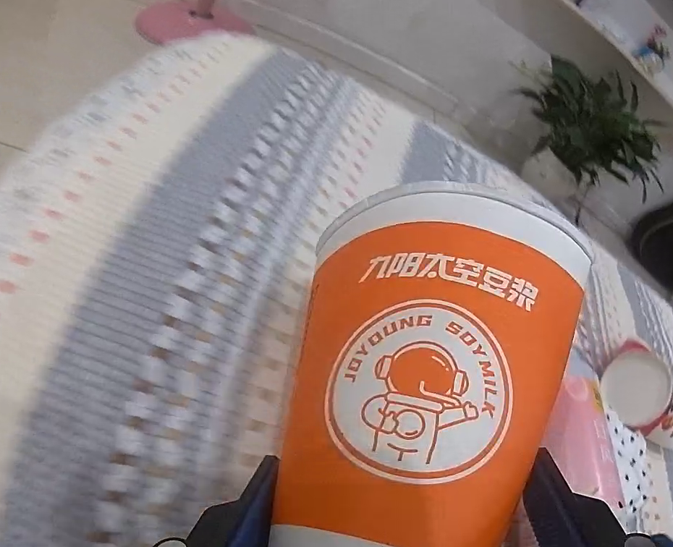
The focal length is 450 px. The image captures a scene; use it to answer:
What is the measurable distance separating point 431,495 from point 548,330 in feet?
0.152

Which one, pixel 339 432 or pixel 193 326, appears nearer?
pixel 339 432

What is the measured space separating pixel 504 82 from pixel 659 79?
578 mm

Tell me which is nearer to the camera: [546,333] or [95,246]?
[546,333]

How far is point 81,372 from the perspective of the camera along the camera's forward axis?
119 millimetres

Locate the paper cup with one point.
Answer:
(430, 392)

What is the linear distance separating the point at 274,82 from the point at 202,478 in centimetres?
22.3

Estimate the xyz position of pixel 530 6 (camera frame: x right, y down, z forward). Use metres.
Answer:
(0.553, -0.876, 1.139)

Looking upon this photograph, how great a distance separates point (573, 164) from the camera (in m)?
1.244

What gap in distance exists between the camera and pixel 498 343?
89 millimetres

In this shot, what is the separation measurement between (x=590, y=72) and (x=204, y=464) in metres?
1.615

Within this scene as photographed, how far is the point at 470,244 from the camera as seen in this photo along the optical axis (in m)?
0.098

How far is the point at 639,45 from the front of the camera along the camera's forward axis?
1.110 meters

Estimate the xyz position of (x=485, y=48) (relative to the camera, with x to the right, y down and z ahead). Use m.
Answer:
(0.447, -0.758, 1.276)

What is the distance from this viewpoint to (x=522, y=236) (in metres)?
0.098

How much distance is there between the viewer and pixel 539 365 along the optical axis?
9.1 cm

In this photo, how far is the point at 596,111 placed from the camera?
110.1cm

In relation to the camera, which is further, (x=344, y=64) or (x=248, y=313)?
(x=344, y=64)
